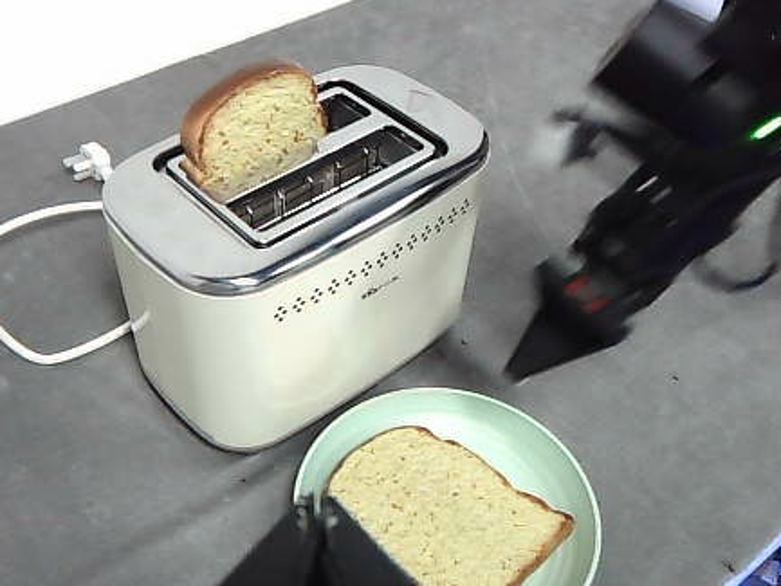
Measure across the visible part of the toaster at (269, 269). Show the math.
Actual span ~ 25.8 cm
Endpoints: (132, 328), (481, 180)
Span in pixels = sqrt((481 - 132)**2 + (328 - 180)**2) = 379 px
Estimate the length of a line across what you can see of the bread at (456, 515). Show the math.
Actual span ~ 13.7 cm
Endpoints: (371, 440), (526, 578)
Span in pixels = sqrt((526 - 371)**2 + (578 - 440)**2) = 208 px
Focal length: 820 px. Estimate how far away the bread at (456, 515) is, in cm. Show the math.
Depth = focal length * actual span / span in pixels = 820 * 13.7 / 208 = 54.0 cm
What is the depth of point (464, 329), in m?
0.672
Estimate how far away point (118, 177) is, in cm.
51.9
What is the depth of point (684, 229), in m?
0.437
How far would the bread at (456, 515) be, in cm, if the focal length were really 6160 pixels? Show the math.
Depth = focal length * actual span / span in pixels = 6160 * 13.7 / 208 = 405.7 cm
